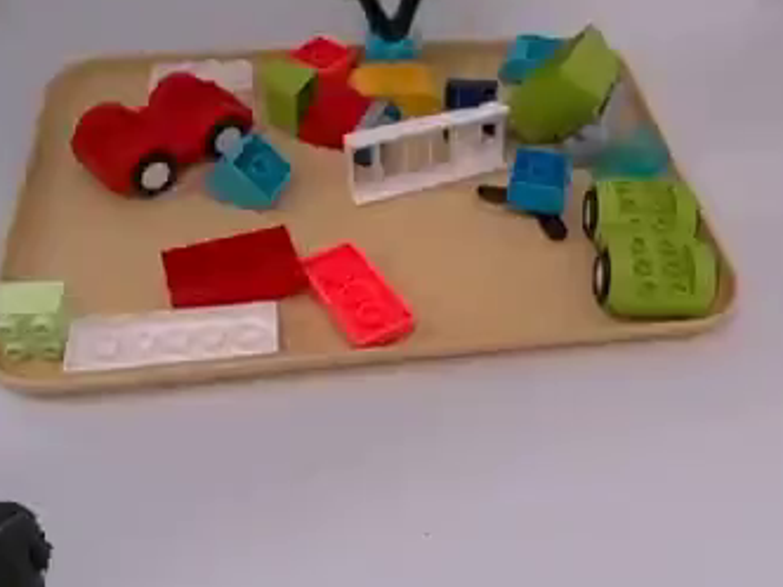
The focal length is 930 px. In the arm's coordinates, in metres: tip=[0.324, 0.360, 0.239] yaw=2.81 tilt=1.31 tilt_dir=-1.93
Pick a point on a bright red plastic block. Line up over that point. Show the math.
Bright red plastic block: at (366, 307)
Spot straight below the gripper: below the picture
Gap right in the picture ≈ -0.038 m
Gap up in the picture ≈ 0.267 m
Picture right, in the arm's axes = (cos(yaw), sin(yaw)) = (cos(2.81), sin(2.81)) = (-0.946, 0.326)
Picture up, in the arm's axes = (-sin(yaw), cos(yaw)) = (-0.326, -0.946)
Move = gap right × picture right + gap up × picture up = -0.038 × (-0.946, 0.326) + 0.267 × (-0.326, -0.946) = (-0.051, -0.265) m
Goal = tip + move = (0.324, 0.360) + (-0.051, -0.265) = (0.273, 0.095) m
Length of the move = √((-0.051)² + (-0.265)²) = 0.270 m
Lined up to begin with (within 0.02 m)? 0.270 ≥ 0.02, so no
